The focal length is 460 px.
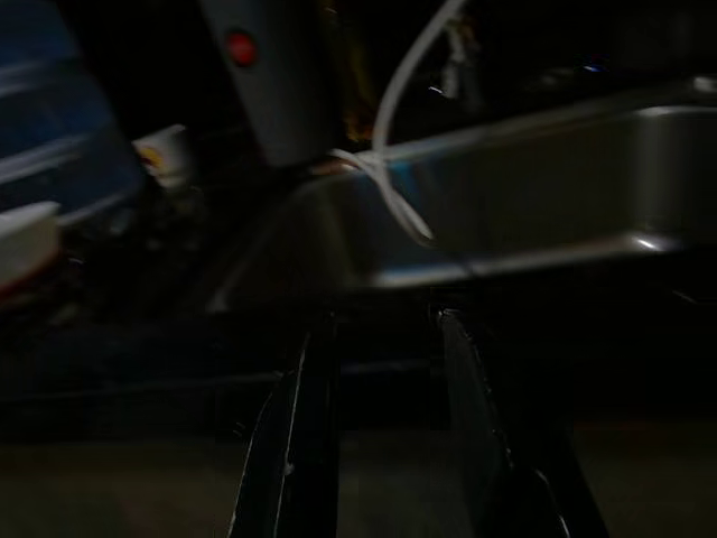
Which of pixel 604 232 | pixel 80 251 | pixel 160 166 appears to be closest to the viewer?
pixel 80 251

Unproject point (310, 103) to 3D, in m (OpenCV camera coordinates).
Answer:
(-0.065, -0.210, 0.620)

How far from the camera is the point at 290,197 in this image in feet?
2.032

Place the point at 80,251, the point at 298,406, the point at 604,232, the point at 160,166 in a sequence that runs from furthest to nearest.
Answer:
the point at 160,166, the point at 604,232, the point at 80,251, the point at 298,406

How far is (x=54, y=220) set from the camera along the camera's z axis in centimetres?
47.5

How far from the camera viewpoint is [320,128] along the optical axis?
2.099 feet

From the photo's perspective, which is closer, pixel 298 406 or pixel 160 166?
pixel 298 406

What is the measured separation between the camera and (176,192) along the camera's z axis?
0.703 m

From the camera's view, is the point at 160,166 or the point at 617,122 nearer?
the point at 617,122

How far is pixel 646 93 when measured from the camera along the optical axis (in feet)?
1.807

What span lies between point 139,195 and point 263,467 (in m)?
0.799

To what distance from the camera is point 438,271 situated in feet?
2.230

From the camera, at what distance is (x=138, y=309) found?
36.5 centimetres

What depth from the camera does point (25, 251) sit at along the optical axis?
0.444 meters

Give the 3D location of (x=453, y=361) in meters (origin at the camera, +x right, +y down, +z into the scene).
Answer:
(0.020, 0.022, 0.095)

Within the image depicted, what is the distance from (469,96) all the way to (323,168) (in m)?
0.229

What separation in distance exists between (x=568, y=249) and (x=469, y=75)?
27.2 centimetres

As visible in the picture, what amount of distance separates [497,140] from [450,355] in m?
0.555

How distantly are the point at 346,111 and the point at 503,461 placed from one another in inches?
25.30

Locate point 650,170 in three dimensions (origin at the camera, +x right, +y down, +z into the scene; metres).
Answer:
(0.360, -0.106, 0.558)

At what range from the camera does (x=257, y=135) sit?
25.56 inches

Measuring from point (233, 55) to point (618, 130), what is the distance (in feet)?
1.609

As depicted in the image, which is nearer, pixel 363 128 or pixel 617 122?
pixel 617 122
